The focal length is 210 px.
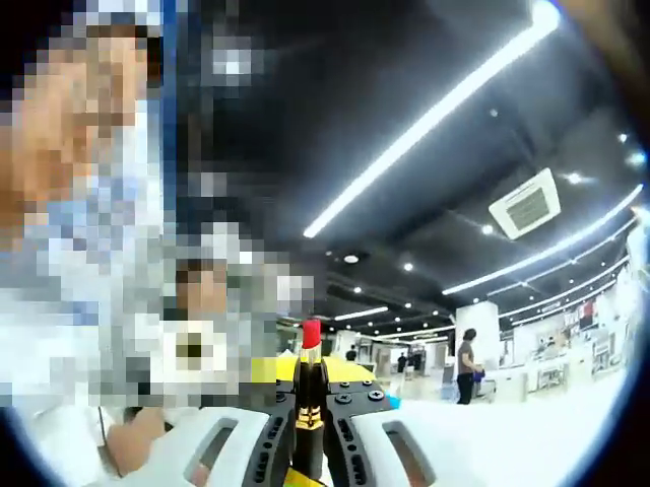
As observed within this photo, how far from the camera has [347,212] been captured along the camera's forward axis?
111.59 inches

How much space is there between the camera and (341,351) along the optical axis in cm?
506.5

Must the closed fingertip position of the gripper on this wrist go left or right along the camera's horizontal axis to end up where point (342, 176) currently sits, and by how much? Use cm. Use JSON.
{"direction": "right", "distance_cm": 31.4}

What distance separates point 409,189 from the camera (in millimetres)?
2311

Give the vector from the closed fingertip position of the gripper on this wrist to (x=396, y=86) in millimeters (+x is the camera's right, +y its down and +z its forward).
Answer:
(698, -1513, 1195)

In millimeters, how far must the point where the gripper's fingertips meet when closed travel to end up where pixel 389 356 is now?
5784

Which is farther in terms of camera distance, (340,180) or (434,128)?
(340,180)

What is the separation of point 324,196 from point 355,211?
0.482 m

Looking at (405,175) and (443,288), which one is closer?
(405,175)

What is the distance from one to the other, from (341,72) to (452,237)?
2.752 meters

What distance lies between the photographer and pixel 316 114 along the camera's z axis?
5.654 feet

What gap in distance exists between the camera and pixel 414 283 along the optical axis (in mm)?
4096

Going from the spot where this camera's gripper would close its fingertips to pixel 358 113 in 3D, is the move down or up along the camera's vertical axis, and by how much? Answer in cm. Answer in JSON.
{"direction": "up", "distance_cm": 138.0}

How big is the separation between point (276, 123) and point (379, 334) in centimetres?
525.7

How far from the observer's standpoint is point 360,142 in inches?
75.89

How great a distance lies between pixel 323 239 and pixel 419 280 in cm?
222.1

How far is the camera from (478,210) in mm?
2268

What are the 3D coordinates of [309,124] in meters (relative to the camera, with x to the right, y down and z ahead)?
(-0.051, -1.295, 1.834)

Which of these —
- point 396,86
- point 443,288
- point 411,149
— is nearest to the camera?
point 396,86

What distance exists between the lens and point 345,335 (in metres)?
5.259

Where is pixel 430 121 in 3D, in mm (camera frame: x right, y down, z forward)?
(1079, -1252, 1495)

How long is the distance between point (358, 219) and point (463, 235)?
1.729m

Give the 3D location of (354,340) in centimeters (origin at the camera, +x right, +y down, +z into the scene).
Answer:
(104.7, 221.1, 517.8)

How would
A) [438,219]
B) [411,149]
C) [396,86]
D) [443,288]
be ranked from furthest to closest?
1. [443,288]
2. [438,219]
3. [411,149]
4. [396,86]

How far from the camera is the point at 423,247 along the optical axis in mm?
3147

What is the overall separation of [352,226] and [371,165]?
1.103 m

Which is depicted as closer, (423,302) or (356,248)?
(356,248)
